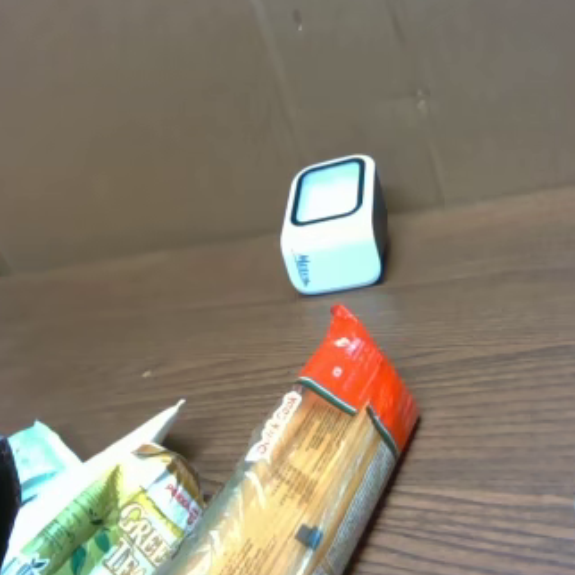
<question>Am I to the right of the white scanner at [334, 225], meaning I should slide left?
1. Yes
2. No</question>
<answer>2</answer>
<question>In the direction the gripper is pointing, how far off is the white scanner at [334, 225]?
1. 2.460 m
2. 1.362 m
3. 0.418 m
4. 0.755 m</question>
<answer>3</answer>
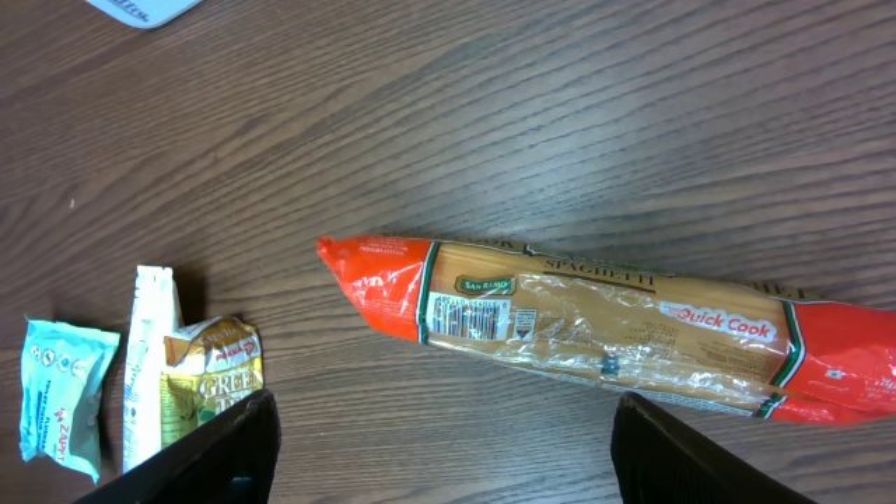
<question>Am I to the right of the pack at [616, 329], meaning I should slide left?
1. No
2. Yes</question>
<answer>1</answer>
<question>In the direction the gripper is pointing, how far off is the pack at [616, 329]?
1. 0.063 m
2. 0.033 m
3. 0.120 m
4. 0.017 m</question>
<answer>3</answer>
